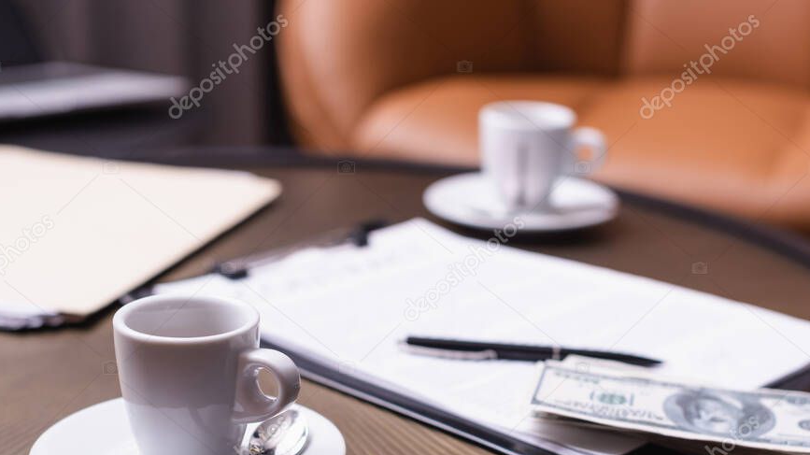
the hundred dollar bill at <703, 410> camera depth: 24.9 inches
more distant of the printed form on clipboard at <507, 309> / the clipboard at <519, 450>: The printed form on clipboard
the black pen at <516, 350> distance from lens: 27.7 inches
